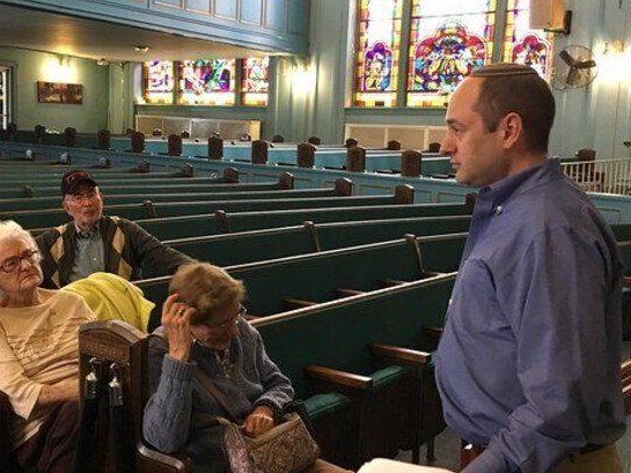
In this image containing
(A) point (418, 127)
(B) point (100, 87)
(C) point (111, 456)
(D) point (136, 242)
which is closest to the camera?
(C) point (111, 456)

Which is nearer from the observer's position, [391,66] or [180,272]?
[180,272]

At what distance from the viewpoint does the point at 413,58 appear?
1568 cm

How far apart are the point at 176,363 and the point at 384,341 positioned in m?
1.76

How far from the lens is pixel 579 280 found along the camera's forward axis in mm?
1244

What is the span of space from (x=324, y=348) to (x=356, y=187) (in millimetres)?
6565

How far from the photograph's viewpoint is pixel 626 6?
12.8 metres

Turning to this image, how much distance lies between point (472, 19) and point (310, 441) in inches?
545

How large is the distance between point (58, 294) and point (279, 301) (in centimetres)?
155

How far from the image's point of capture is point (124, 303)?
2.87 metres

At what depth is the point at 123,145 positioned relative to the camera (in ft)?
44.6

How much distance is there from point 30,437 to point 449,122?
1695 millimetres

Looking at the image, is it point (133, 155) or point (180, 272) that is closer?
point (180, 272)

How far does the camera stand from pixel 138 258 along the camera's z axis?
3.61 metres

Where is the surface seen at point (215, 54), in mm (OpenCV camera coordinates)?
(-1973, -3598, 16166)

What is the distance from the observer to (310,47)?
53.9ft

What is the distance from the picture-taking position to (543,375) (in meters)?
1.23

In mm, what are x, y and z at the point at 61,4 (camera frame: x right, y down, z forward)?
(-3590, -3298, 11436)

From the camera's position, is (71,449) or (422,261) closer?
(71,449)

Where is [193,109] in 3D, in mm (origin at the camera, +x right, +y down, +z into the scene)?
(-2792, -2924, 18703)

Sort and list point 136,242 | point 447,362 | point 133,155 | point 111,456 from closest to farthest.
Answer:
point 447,362 → point 111,456 → point 136,242 → point 133,155

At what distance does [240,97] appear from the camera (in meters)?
17.9

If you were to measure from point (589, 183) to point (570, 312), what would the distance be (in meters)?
10.0
